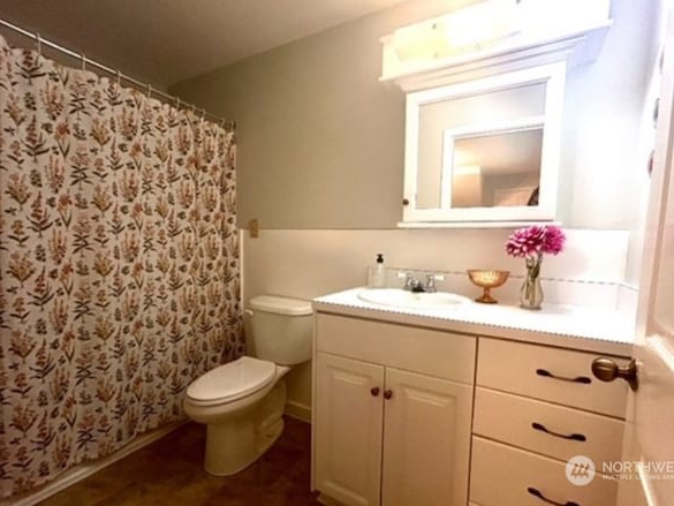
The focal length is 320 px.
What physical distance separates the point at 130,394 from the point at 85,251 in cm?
75

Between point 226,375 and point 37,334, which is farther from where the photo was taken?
point 226,375

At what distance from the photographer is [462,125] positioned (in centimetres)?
140

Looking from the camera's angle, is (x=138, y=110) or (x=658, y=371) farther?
(x=138, y=110)

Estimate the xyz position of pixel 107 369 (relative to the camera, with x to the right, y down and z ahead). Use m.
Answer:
(-1.07, 0.55, 1.55)

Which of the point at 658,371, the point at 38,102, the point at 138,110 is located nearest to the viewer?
the point at 658,371

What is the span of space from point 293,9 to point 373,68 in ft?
1.62

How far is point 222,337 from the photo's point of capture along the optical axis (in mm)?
2104

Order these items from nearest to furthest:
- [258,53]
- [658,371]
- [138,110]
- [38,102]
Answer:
1. [658,371]
2. [38,102]
3. [138,110]
4. [258,53]

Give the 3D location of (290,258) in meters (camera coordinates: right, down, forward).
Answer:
(-0.28, 0.03, 1.98)

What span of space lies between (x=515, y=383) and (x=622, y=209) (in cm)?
77

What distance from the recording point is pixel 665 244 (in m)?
0.50

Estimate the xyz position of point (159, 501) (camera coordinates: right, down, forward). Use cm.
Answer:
(-75, 105, 139)

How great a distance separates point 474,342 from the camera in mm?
971

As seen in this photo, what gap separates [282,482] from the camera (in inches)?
59.0

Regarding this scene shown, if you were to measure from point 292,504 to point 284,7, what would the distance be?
2.28m

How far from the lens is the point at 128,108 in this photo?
5.18 feet

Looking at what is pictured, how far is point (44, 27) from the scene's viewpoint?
184cm

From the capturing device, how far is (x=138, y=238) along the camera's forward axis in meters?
1.65

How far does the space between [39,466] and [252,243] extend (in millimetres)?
1385

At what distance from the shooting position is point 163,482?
1.50 m

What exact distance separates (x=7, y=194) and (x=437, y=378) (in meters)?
1.65

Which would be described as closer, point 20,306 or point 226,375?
point 20,306
